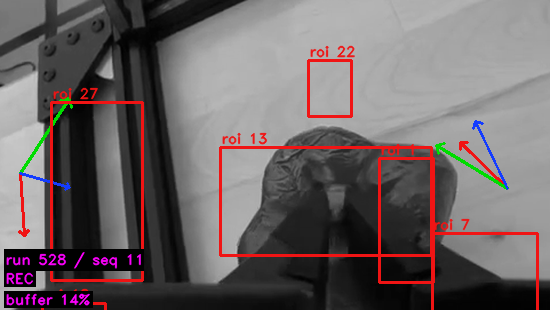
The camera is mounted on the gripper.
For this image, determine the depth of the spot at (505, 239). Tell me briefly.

Estimated at 15.1 centimetres.

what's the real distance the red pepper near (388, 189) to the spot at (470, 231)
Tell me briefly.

Close to 7.2 centimetres.

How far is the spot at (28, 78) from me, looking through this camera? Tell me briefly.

29.3 centimetres.

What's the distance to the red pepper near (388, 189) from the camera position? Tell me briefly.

Around 11.1 centimetres.

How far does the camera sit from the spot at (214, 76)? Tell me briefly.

About 22.8 centimetres.

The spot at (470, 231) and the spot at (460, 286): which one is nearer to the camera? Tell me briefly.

I'd say the spot at (460, 286).

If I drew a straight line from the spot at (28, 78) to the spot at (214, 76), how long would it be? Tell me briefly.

~16.7 centimetres

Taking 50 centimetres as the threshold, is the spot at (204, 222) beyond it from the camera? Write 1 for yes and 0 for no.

0

